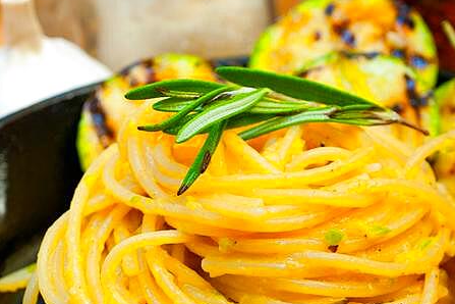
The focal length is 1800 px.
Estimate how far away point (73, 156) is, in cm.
45.4
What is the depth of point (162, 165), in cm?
40.5
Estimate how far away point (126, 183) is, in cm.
41.0
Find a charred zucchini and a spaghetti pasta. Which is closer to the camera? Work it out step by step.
Charred zucchini: at (348, 34), depth ~ 46.4 cm
Spaghetti pasta: at (248, 241), depth ~ 39.8 cm
Comparison: 39.8 < 46.4
Closer: spaghetti pasta
